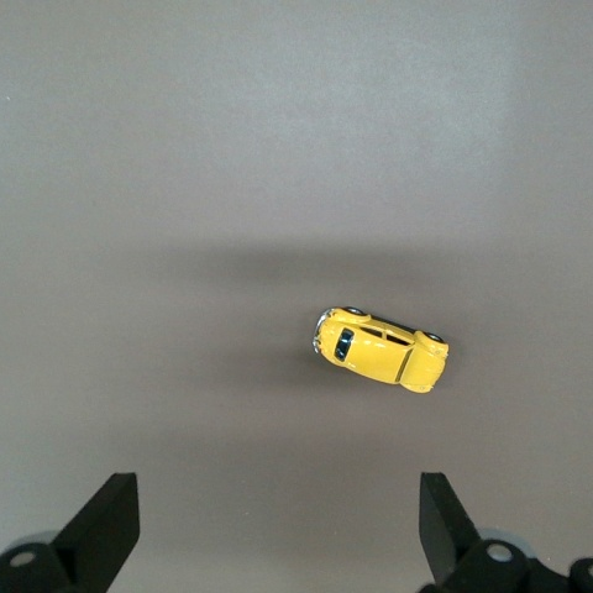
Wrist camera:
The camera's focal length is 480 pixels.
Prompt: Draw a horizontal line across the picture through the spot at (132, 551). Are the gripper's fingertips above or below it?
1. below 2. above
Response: 2. above

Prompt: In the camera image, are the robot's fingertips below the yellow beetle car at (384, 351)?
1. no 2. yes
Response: 2. yes

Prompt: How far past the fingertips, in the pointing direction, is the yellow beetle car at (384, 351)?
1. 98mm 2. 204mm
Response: 2. 204mm

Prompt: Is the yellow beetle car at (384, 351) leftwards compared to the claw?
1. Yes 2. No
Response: 2. No

